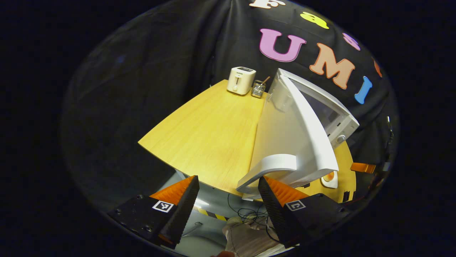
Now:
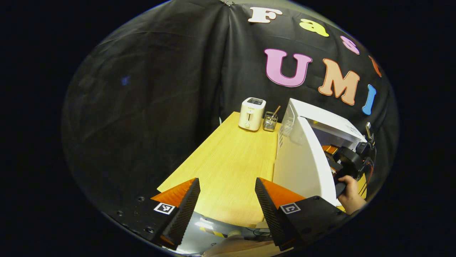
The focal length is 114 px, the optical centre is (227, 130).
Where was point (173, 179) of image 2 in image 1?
[156, 131]
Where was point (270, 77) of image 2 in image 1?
[263, 51]
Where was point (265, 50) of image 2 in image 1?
[261, 29]
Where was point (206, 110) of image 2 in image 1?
[197, 76]
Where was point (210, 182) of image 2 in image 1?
[191, 134]
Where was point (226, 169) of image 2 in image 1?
[209, 122]
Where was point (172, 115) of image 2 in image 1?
[164, 76]
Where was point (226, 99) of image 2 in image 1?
[217, 68]
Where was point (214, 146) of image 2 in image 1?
[200, 104]
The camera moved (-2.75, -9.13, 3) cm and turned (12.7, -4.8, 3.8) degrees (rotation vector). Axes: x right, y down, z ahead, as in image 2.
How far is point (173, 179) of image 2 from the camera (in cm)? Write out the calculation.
In image 1: (156, 131)
Lens distortion: too large to triangulate
Estimated depth ≈ 29.9 cm
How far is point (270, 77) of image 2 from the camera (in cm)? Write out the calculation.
In image 1: (263, 51)
Lens distortion: too large to triangulate
Estimated depth ≈ 66.5 cm
